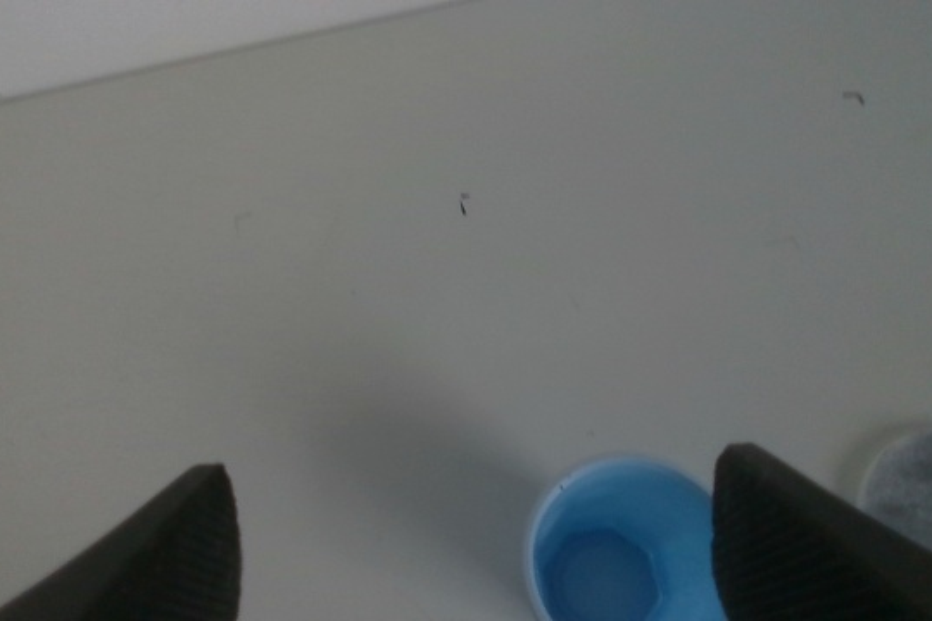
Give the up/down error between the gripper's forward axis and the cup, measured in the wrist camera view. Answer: Just 135 mm down.
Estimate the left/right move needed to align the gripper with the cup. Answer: It's 58 mm to the right.
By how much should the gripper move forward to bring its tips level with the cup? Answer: Roughly 151 mm ahead of the tips.
